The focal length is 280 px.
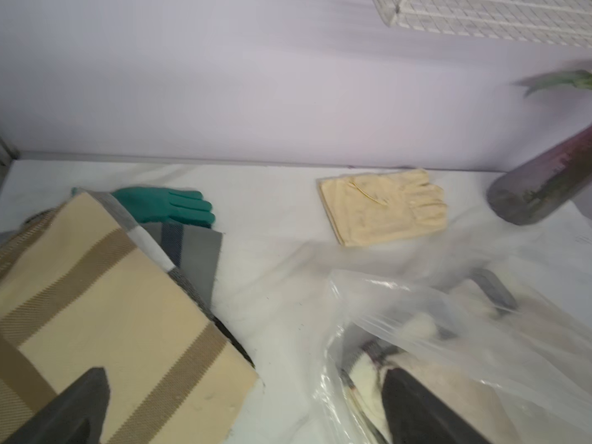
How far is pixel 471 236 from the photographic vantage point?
58.9 cm

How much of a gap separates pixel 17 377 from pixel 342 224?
1.546 ft

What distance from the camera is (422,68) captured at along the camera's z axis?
47.0cm

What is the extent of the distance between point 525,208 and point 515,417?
35.8 centimetres

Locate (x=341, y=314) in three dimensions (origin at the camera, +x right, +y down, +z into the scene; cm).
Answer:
(6.5, 13.1, 43.9)

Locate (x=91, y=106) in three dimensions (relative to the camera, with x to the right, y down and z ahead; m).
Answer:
(-0.326, -0.173, 0.399)

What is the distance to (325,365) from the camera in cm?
39.5

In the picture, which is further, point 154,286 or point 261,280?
point 261,280

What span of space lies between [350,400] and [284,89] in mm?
431

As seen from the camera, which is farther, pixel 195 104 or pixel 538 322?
pixel 538 322

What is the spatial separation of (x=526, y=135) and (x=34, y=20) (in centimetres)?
84.7

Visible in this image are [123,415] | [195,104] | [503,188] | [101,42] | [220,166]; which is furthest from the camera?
[503,188]

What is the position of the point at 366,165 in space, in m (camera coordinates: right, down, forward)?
(0.143, -0.111, 0.626)

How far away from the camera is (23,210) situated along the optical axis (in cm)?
37.8

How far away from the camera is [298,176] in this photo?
1.827 ft

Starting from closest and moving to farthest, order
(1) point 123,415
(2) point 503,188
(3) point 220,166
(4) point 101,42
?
(1) point 123,415 → (4) point 101,42 → (3) point 220,166 → (2) point 503,188

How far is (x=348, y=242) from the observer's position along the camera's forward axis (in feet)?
1.654

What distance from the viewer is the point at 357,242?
1.671 ft

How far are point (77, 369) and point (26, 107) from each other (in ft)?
1.308

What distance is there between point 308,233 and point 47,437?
17.65 inches

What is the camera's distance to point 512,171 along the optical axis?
611 millimetres

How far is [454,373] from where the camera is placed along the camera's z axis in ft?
1.404

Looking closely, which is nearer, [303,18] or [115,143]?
[303,18]
